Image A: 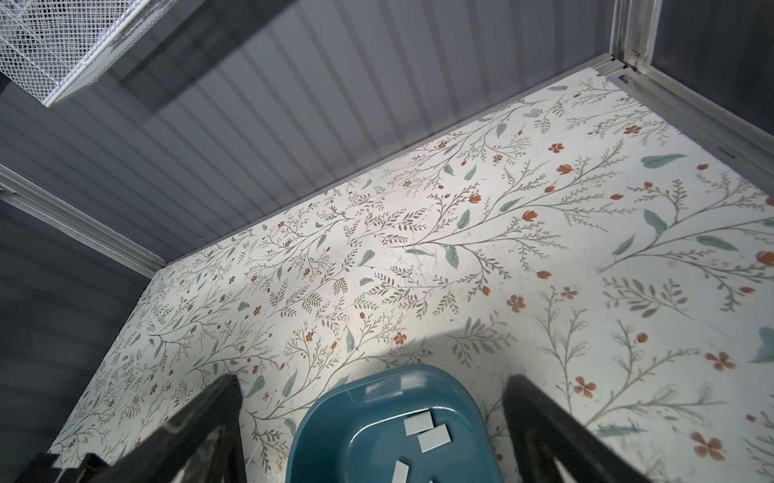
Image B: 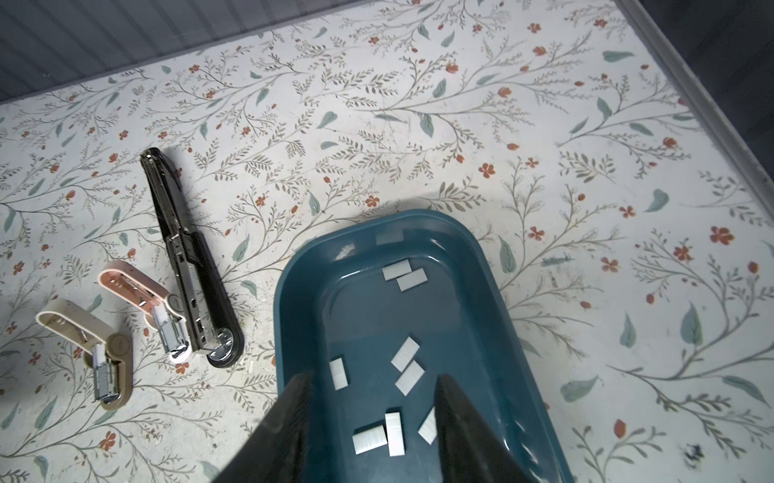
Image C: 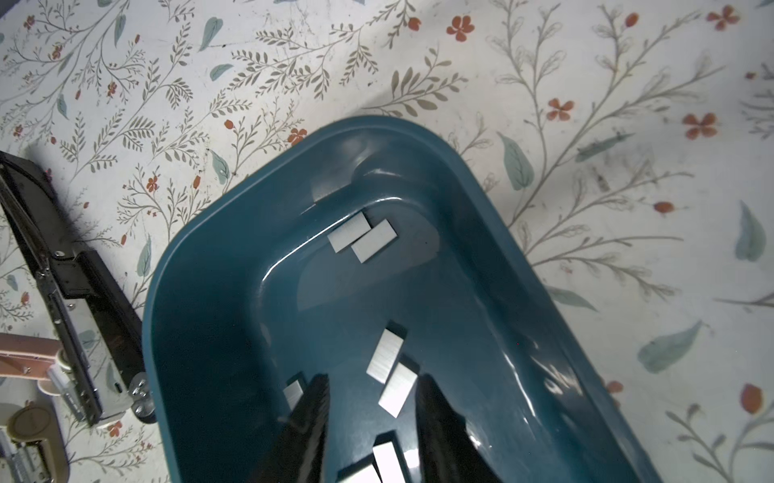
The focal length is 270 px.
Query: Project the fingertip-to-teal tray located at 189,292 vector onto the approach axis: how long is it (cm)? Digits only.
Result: 5.5
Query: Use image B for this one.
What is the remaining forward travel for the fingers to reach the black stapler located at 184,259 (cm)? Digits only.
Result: 18.6
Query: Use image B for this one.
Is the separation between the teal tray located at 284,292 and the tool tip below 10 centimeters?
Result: no
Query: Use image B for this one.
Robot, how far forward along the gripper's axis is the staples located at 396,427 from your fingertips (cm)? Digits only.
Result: 6.8
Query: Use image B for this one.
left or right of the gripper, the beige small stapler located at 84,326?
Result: left
